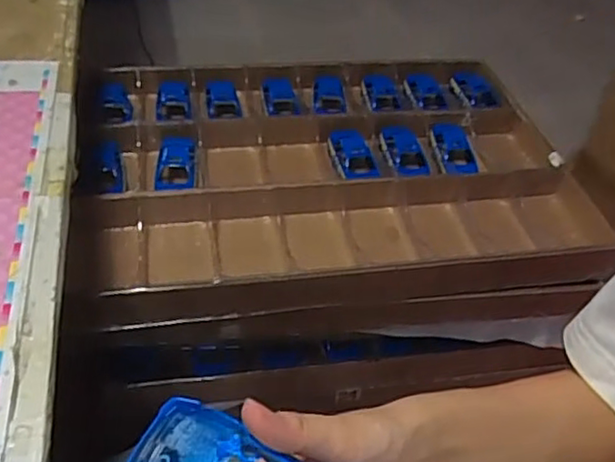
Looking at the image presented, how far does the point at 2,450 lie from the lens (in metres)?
0.349

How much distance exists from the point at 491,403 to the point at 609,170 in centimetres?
88.0

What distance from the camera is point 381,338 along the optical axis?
0.787 m

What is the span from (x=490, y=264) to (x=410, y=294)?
0.099 metres

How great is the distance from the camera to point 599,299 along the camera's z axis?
375 millimetres

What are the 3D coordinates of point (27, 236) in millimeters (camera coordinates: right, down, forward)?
(-207, 4, 468)

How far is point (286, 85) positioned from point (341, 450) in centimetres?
80.1

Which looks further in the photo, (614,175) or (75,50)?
(614,175)

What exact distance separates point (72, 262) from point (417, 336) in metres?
0.424

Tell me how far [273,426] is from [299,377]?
21.28 inches

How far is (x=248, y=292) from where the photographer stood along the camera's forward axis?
0.656 meters

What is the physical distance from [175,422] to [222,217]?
1.746 ft

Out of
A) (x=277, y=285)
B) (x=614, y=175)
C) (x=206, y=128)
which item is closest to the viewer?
(x=277, y=285)

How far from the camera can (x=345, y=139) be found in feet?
2.934

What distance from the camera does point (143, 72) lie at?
92.9 centimetres

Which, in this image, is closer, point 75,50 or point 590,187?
point 75,50

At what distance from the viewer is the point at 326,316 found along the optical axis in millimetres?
710

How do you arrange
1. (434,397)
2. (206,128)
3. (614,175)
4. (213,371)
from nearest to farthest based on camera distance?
(434,397), (213,371), (206,128), (614,175)

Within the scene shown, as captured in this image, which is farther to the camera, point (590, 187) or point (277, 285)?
point (590, 187)

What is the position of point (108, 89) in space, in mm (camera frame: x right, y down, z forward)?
(-282, -201, 895)

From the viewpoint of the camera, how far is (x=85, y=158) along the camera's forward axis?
83.5 cm

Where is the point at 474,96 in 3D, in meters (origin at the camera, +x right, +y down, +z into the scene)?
(0.285, -0.229, 1.057)

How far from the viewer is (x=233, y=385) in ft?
2.444
